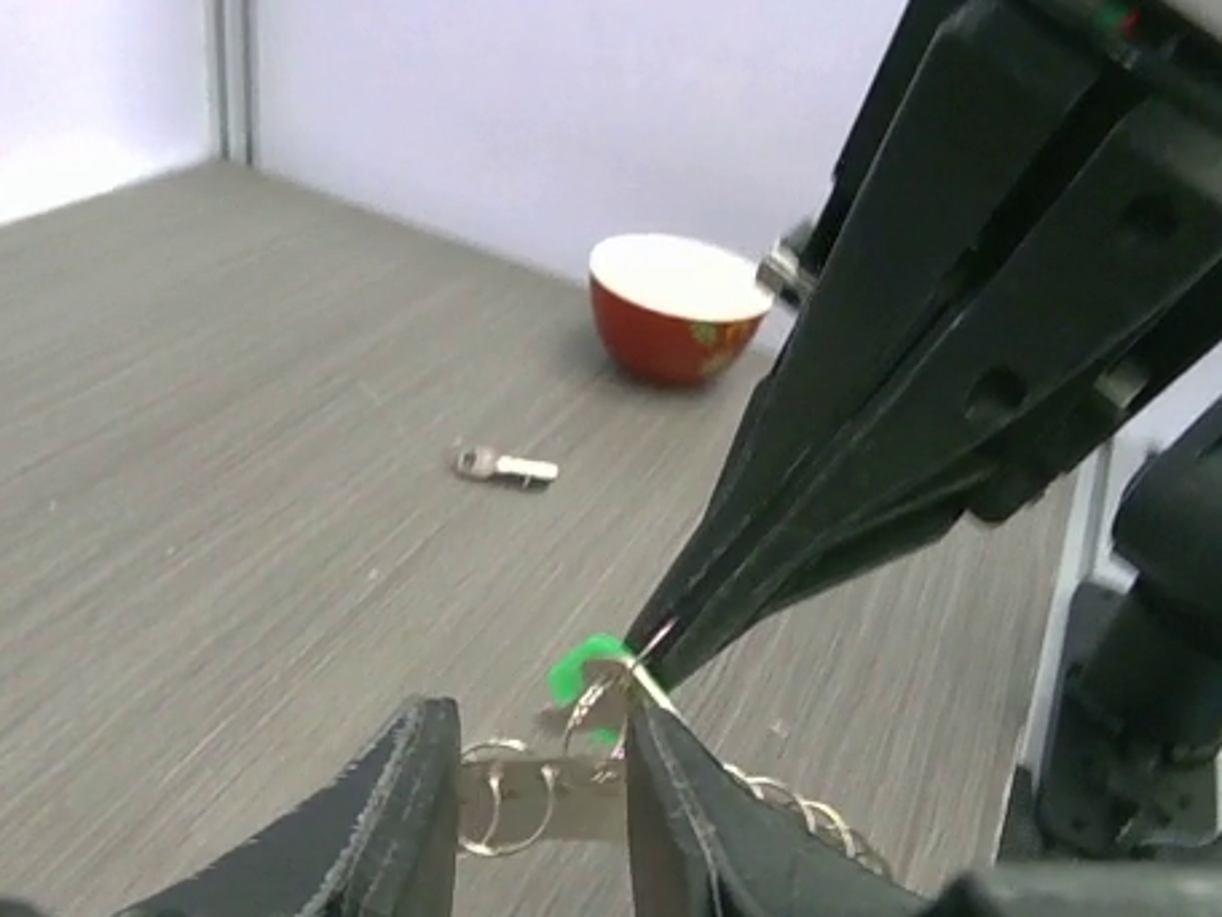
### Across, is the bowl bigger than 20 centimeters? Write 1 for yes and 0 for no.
0

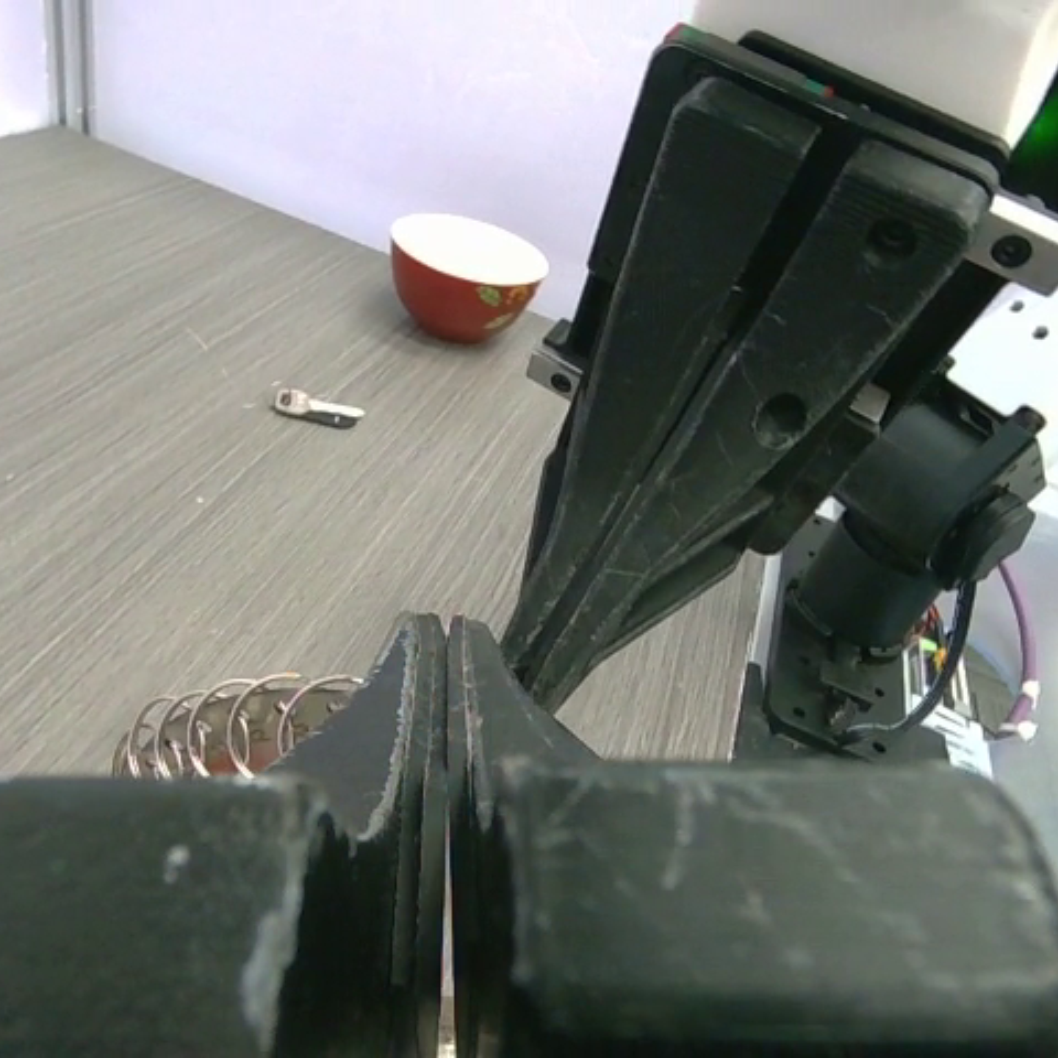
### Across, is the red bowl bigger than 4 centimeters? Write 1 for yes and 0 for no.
1

